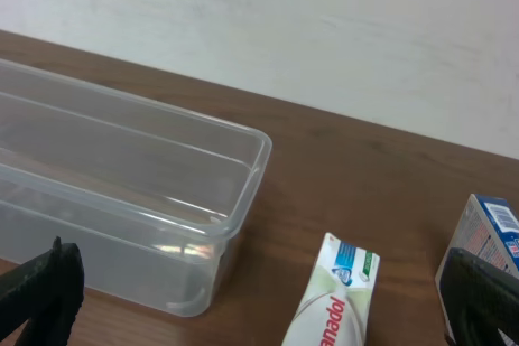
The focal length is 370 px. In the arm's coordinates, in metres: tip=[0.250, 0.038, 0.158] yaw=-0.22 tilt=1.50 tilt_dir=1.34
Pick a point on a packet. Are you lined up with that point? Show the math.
Packet: pixel (327, 324)
Going straight down, the gripper lands: below the picture
Gap right in the picture ≈ 0.065 m
Gap up in the picture ≈ 0.089 m
Picture right, in the arm's axes = (cos(yaw), sin(yaw)) = (cos(-0.22), sin(-0.22)) = (0.976, -0.218)
Picture up, in the arm's axes = (-sin(yaw), cos(yaw)) = (0.218, 0.976)
Move = gap right · picture right + gap up · picture up = 0.065 · (0.976, -0.218) + 0.089 · (0.218, 0.976) = (0.083, 0.073) m
Target = tip + move = (0.250, 0.038) + (0.083, 0.073) = (0.333, 0.111) m
Distance to move = √(0.083² + 0.073²) = 0.111 m
Lined up (within 0.02 m)? 0.111 ≥ 0.02, so no
